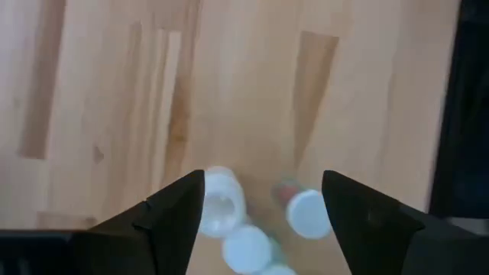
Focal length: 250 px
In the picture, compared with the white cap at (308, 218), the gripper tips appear higher.
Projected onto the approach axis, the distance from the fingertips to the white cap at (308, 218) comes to 0.04 meters.
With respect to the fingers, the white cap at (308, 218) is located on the right.
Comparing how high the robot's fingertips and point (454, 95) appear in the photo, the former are lower.
